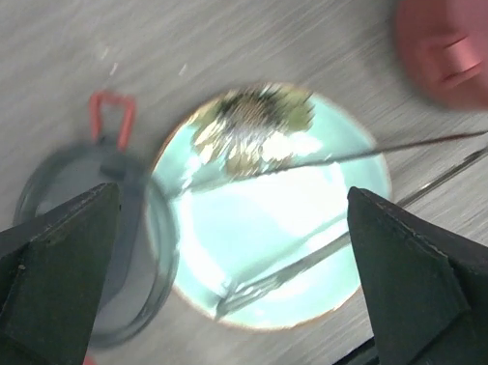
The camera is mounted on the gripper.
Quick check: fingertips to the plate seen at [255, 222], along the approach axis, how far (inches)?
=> 3.4 inches.
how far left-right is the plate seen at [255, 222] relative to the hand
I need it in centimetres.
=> 1.6 centimetres right.
